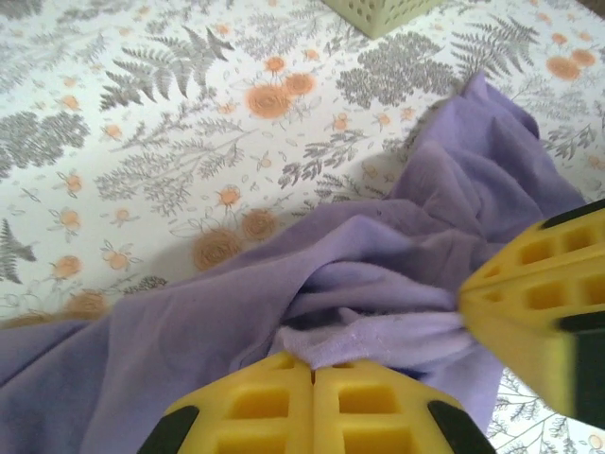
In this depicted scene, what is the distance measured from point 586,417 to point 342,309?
7.4cm

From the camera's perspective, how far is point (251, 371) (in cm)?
7.7

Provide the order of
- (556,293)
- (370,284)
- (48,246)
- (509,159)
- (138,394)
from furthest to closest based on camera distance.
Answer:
(509,159)
(48,246)
(138,394)
(370,284)
(556,293)

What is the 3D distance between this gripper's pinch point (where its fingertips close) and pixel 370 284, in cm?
4.8

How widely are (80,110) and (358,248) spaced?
33.0 centimetres

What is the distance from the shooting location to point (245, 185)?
1.089ft

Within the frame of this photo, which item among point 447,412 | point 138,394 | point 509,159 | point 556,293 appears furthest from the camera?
point 509,159

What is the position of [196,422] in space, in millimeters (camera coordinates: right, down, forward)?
(-18, 32, 60)

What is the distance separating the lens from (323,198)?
334 millimetres

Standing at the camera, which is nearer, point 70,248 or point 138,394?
point 138,394

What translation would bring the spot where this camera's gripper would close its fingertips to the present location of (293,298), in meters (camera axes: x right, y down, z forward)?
(-0.006, -0.008, 0.044)

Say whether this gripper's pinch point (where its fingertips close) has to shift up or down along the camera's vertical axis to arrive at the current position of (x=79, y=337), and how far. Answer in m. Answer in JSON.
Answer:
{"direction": "down", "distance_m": 0.037}

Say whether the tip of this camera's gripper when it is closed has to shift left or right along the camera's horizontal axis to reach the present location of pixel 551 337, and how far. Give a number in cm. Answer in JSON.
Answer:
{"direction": "right", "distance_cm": 6.0}

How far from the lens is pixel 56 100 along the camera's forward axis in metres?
0.36

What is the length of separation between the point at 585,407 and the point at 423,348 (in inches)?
1.70

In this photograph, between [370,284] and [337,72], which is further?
[337,72]

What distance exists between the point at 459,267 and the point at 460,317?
6.6 cm

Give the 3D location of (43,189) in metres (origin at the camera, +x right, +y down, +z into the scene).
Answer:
(-0.225, -0.033, 0.313)

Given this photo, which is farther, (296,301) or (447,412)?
(296,301)

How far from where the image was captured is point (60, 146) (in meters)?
0.33

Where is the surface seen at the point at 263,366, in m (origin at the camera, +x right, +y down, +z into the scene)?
(-0.009, 0.030, 0.079)

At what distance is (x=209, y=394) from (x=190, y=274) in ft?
0.77

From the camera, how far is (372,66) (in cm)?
41.6

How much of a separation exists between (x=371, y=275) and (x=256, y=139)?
253 mm

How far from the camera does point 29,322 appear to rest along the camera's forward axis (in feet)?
0.87

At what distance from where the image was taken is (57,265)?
28.5cm

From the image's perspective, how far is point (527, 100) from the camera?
16.33 inches
